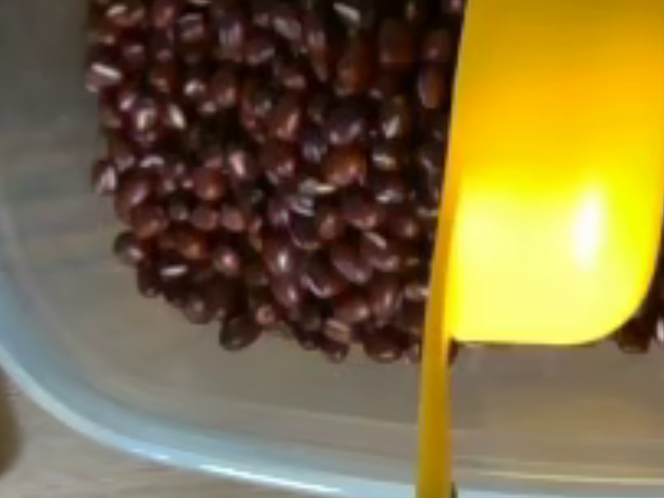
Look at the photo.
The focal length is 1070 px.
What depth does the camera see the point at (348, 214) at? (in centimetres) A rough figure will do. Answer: 22
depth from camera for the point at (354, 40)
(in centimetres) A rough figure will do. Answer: 20
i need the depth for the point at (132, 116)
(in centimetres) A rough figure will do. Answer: 24
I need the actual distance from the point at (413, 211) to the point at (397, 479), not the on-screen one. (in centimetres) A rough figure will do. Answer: 8
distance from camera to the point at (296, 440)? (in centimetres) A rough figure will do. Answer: 27
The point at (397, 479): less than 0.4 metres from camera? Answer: yes
